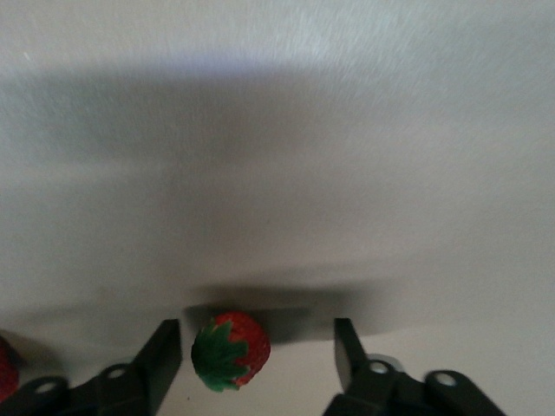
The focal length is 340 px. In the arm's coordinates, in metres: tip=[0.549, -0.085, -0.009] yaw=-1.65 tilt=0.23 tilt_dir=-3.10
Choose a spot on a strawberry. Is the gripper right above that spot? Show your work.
Strawberry: at (231, 350)
Going straight down, the gripper lands at: (257, 331)
Offset right in the image ≈ -0.010 m
Offset up in the image ≈ 0.013 m, ignoring height (the point only appears below the landing spot because of the viewpoint)
Image right, in the arm's axes = (cos(yaw), sin(yaw)) = (cos(-1.65), sin(-1.65)) = (-0.079, -0.997)
Image up, in the arm's axes = (-sin(yaw), cos(yaw)) = (0.997, -0.079)
Move = offset right · image right + offset up · image up = -0.010 · (-0.079, -0.997) + 0.013 · (0.997, -0.079) = (0.014, 0.009) m
Target = tip + move = (0.549, -0.085) + (0.014, 0.009) = (0.563, -0.076) m
Distance to move = √(0.014² + 0.009²) = 0.017 m
Lined up (within 0.02 m)? 0.017 < 0.02, so yes
